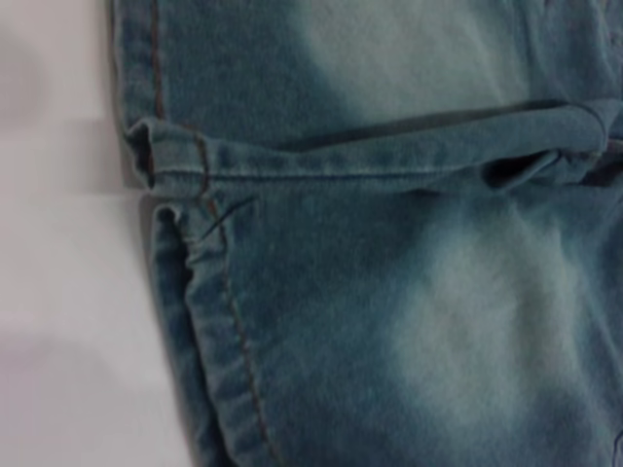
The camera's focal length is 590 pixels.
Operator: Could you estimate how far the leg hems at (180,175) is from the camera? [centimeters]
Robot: 18.2
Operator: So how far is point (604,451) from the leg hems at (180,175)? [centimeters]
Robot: 28.9
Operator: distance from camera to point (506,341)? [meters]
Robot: 0.301
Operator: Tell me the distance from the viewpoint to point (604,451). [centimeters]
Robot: 33.2
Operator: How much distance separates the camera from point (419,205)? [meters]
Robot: 0.275
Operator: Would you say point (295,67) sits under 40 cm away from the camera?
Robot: Yep.
